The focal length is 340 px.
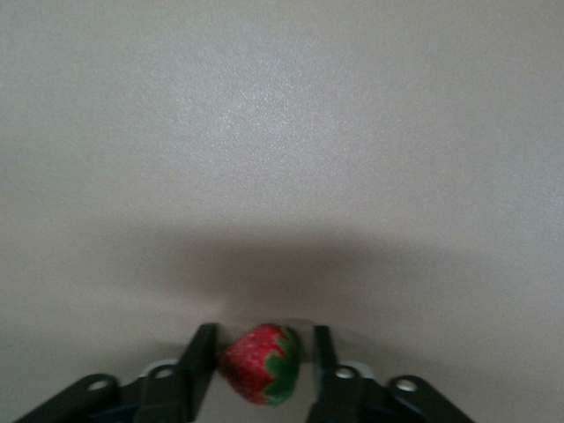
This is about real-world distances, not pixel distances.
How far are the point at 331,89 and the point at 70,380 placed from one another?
0.176 metres

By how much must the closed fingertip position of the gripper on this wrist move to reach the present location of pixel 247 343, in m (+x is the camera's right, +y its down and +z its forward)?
(-0.005, -0.009, -0.024)

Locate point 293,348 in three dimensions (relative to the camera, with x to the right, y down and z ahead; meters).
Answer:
(0.004, 0.057, 0.145)

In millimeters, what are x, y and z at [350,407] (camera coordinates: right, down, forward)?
(18, 52, 91)

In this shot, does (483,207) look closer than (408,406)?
No

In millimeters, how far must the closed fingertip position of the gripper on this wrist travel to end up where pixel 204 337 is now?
32

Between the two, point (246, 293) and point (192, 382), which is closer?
point (192, 382)

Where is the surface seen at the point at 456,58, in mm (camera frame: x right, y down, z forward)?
(74, -67, 146)

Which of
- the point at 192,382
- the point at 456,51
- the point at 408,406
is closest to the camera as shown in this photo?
the point at 408,406

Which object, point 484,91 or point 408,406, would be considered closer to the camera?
point 408,406

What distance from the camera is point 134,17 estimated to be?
5.67 inches

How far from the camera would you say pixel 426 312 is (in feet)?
0.506

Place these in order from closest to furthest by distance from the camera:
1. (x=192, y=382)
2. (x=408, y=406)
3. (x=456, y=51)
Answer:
(x=408, y=406) → (x=192, y=382) → (x=456, y=51)

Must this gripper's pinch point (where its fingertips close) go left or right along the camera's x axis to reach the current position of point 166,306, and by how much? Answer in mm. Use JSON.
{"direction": "left", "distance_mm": 43}

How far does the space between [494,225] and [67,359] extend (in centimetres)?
20.3

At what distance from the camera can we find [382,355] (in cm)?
15.6

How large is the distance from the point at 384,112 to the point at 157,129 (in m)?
0.099

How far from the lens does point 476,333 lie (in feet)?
0.509

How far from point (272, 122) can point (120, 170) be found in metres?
0.070

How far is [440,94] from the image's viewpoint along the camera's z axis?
5.78 inches

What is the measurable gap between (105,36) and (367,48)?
112mm

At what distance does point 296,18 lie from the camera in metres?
0.144

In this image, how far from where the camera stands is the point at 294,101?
14.7 cm

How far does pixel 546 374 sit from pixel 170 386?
0.545ft

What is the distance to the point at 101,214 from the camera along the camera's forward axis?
0.150 m

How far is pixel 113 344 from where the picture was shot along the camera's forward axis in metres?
0.155

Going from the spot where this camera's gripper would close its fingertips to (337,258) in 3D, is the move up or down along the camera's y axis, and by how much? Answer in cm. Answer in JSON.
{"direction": "up", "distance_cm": 4.3}
